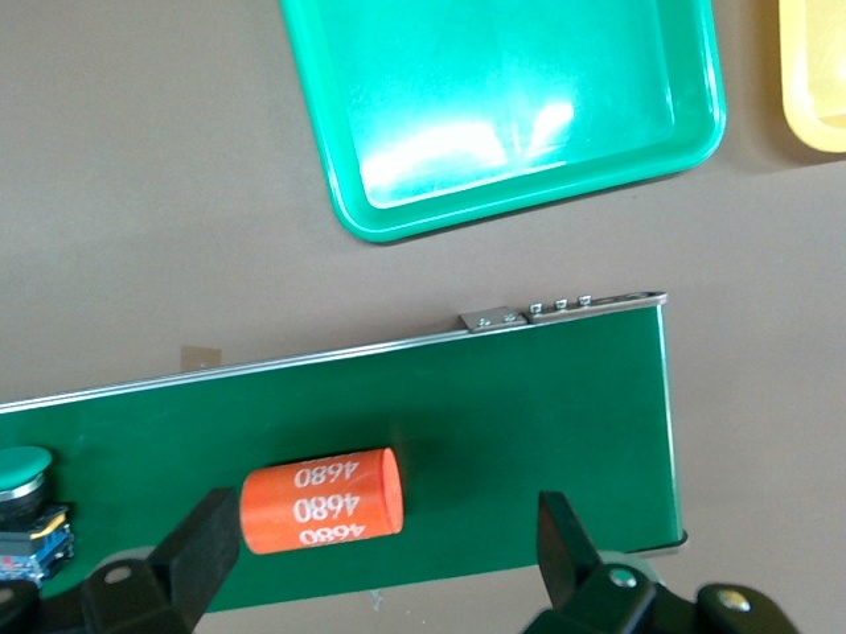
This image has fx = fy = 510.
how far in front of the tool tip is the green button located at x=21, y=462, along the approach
124 millimeters
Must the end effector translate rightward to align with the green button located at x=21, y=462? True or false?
False
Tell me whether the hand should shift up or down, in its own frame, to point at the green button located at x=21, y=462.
Down
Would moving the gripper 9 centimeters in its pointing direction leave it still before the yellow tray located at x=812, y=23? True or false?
True
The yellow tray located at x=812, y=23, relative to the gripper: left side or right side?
Right
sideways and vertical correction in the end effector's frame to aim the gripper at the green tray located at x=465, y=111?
39 millimeters to the right / 176 millimeters up
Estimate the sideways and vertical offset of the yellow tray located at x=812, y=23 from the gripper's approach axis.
259 millimeters to the right / 229 millimeters up
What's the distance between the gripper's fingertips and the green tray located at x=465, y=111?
266 millimeters
